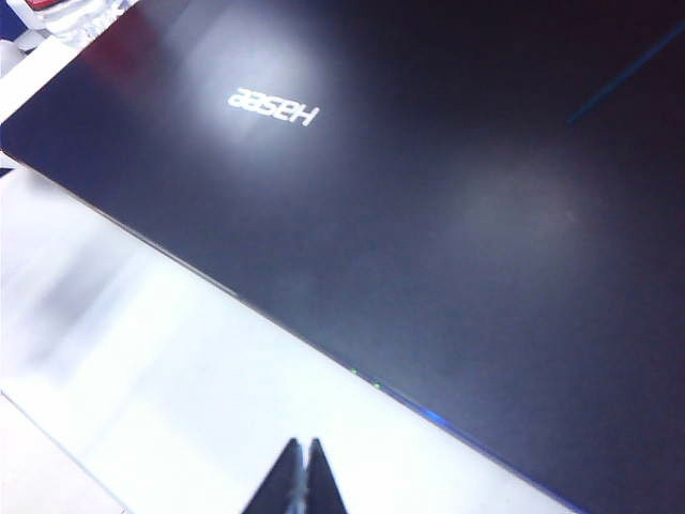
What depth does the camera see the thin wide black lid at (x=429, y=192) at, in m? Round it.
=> 0.15 metres from the camera.
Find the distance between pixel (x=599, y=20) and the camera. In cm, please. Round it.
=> About 17 centimetres.
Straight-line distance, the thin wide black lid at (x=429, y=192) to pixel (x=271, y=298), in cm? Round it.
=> About 6 centimetres, straight-line.
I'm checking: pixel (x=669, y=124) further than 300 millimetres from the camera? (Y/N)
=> N
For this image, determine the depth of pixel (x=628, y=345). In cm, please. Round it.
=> 11 centimetres.
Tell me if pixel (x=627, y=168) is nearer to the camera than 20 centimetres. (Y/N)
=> Y
